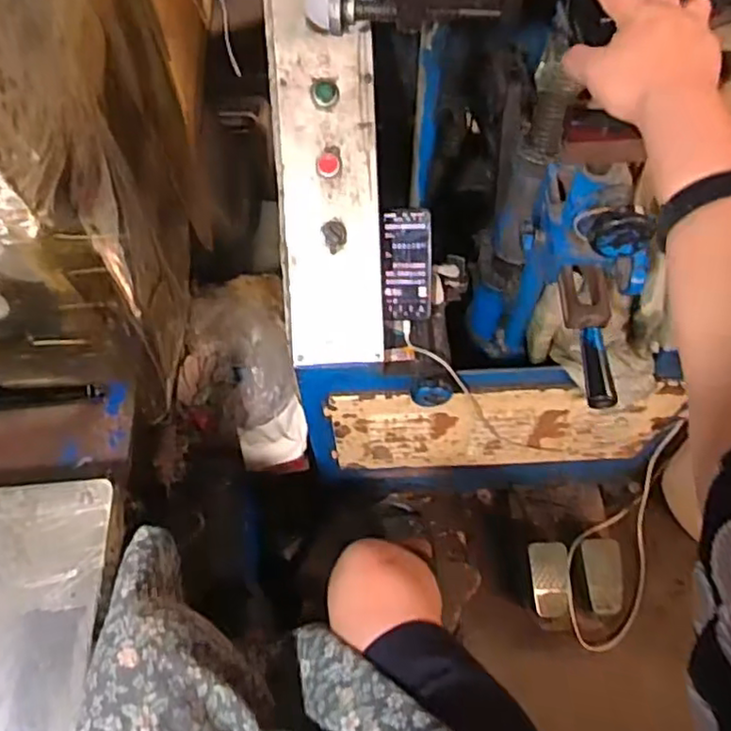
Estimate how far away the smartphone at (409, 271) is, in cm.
94.9
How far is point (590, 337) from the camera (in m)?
0.62
